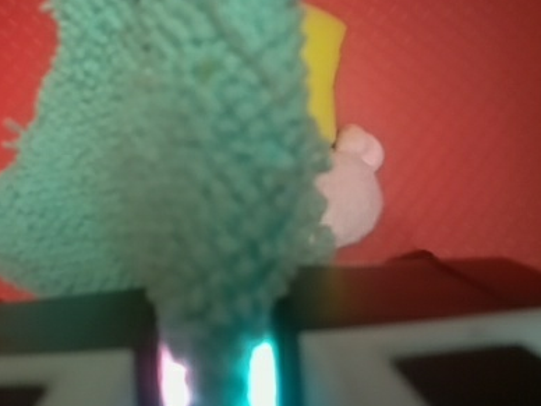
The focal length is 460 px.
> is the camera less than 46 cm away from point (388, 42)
yes
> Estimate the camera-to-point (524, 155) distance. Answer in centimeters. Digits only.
23.9
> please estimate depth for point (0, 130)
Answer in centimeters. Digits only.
20.3
